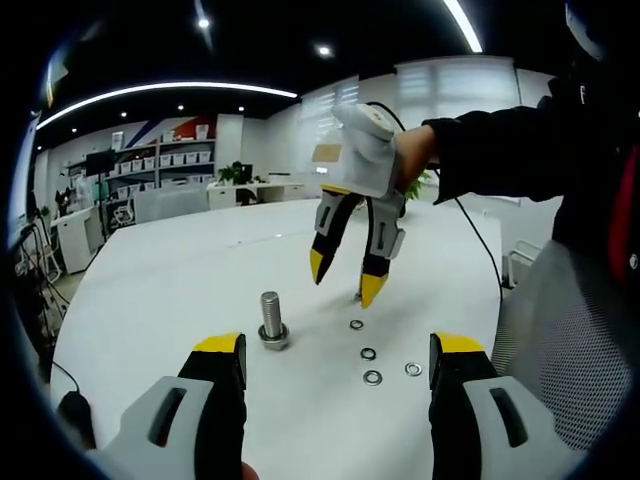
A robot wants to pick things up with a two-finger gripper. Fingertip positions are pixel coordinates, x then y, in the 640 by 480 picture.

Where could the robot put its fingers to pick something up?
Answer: [[256, 321], [287, 317]]

